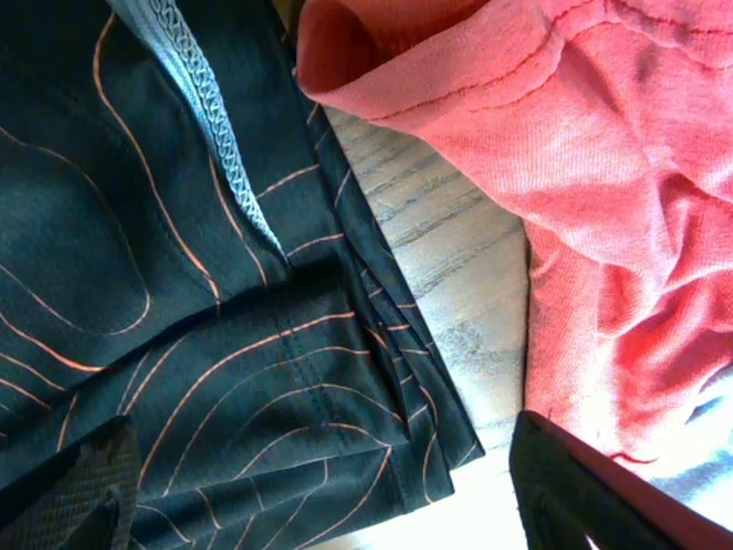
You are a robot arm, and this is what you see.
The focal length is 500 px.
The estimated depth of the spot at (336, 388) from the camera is 6in.
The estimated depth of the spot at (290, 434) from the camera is 6in.
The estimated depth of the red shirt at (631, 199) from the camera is 5in.
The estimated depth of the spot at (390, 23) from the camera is 4in.
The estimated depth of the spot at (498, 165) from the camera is 4in.
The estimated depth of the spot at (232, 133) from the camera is 4in.
